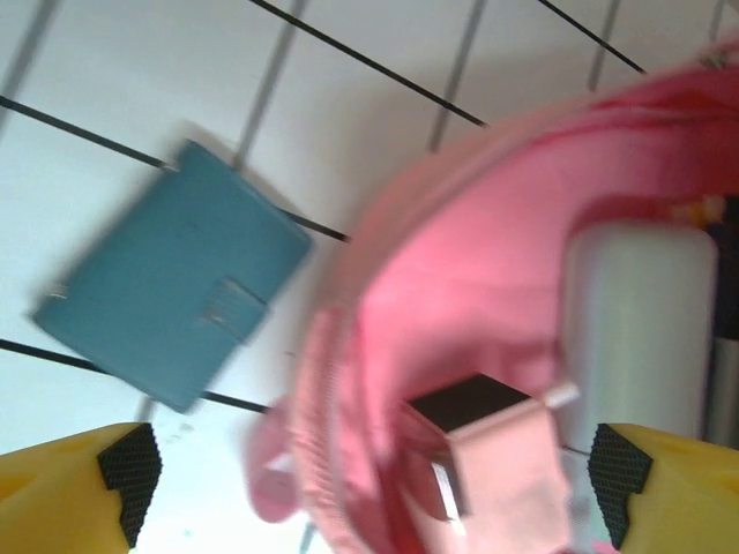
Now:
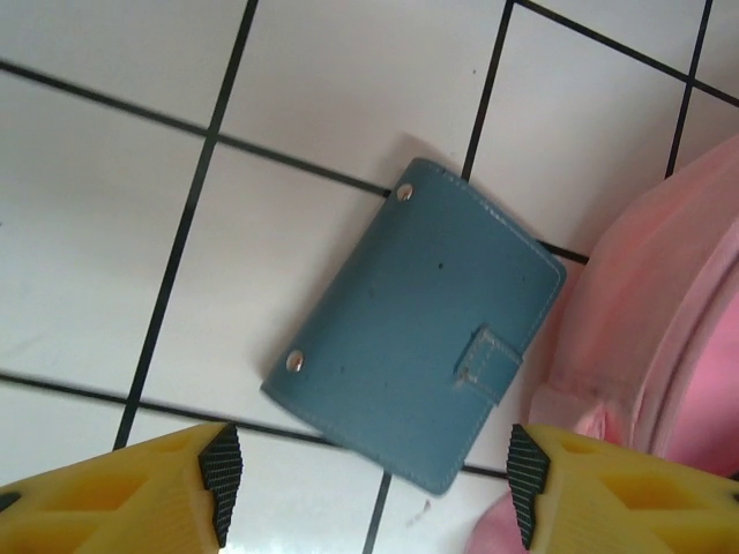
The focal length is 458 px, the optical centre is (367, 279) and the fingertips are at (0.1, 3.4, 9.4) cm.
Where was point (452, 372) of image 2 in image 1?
[197, 311]
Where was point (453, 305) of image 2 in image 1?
[202, 257]
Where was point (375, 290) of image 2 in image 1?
[132, 240]
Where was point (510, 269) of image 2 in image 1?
[257, 233]
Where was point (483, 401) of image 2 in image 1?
[227, 338]
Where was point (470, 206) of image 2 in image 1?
[223, 179]
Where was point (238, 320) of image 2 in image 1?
[15, 259]
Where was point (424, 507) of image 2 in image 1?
[180, 428]
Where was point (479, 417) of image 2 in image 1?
[223, 351]
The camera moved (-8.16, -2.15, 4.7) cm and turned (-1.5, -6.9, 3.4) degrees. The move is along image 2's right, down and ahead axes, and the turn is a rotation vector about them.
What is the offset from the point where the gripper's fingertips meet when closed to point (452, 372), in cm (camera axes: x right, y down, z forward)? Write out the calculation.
Match in image 1: (197, 311)
Lens distortion: small
Corrected for the turn = (197, 311) rotated by (1.5, 6.9, -3.4) degrees = (259, 306)
Disparity in x = 259 - 452 = -193 px
Pixels from centre = 259 - 367 = -108 px
Depth = (focal length · move right - pixels from centre · move ahead) / disparity = (458 · (-8.16) - (-108) · 4.7) / (-193) = (-3737.28 - (-507.6)) / (-193) = -3229.68 / (-193) = 16.7 cm
Right of the camera = (x - centre x) · depth / focal length = (452 - 367) · 16.7 / 458 = 3.1 cm
Down from the camera = (y - centre y) · depth / focal length = (372 - 279) · 16.7 / 458 = 3.4 cm
From the fingertips = (right, down, depth) - fingertips = (3.1, 3.4, 16.7) - (0.1, 3.4, 9.4) = (3.0, 0.0, 7.3) cm
Between the fingers? no
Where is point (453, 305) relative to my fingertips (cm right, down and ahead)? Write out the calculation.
Match in image 1: (202, 257)
Lens distortion: small
Corrected for the turn = (202, 257) rotated by (1.5, 6.9, -3.4) degrees = (260, 254)
Disparity in x = 260 - 453 = -193 px
Pixels from centre = 260 - 367 = -107 px
Depth = (focal length · move right - pixels from centre · move ahead) / disparity = (458 · (-8.16) - (-107) · 4.7) / (-193) = (-3737.28 - (-502.9)) / (-193) = -3234.38 / (-193) = 16.8 cm
Right of the camera = (x - centre x) · depth / focal length = (453 - 367) · 16.8 / 458 = 3.2 cm
Down from the camera = (y - centre y) · depth / focal length = (305 - 279) · 16.8 / 458 = 1.0 cm
From the fingertips = (right, down, depth) - fingertips = (3.2, 1.0, 16.8) - (0.1, 3.4, 9.4) = (3.1, -2.4, 7.4) cm
Between the fingers? no
